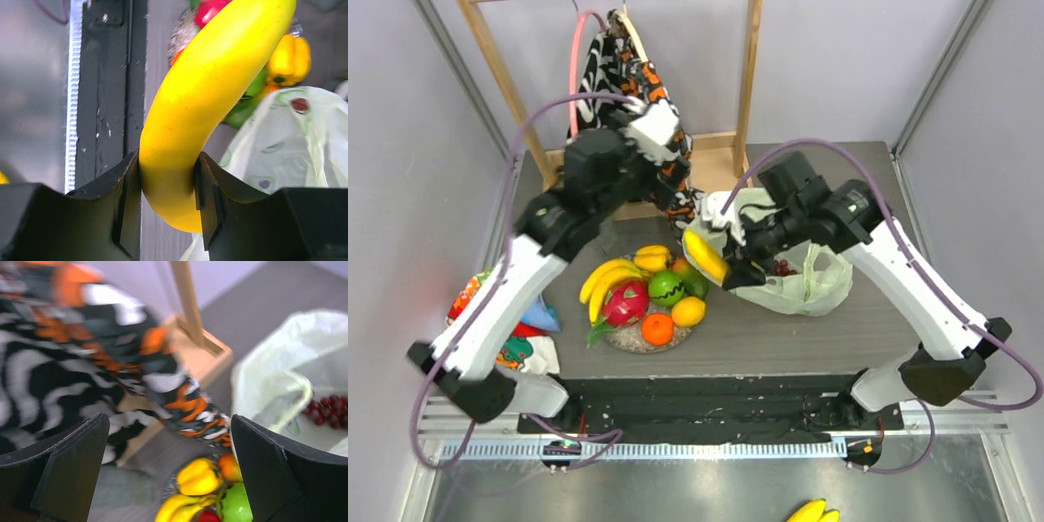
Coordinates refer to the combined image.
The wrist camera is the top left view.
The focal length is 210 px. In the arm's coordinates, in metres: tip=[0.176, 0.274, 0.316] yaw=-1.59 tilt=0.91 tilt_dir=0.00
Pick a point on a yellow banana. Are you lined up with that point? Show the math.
Yellow banana: pixel (209, 103)
Spot straight below the gripper: (170, 155)
Offset right in the image ≈ 0.019 m
Offset up in the image ≈ 0.027 m
Image right, in the arm's axes = (cos(yaw), sin(yaw)) = (cos(-1.59), sin(-1.59)) = (-0.019, -1.000)
Image up, in the arm's axes = (-sin(yaw), cos(yaw)) = (1.000, -0.019)
Move = offset right × image right + offset up × image up = 0.019 × (-0.019, -1.000) + 0.027 × (1.000, -0.019) = (0.027, -0.020) m
New position = tip + move = (0.176, 0.274) + (0.027, -0.020) = (0.203, 0.254) m
Distance to move = √(0.027² + (-0.020)²) = 0.034 m
Lined up (within 0.02 m)? 0.034 ≥ 0.02, so no
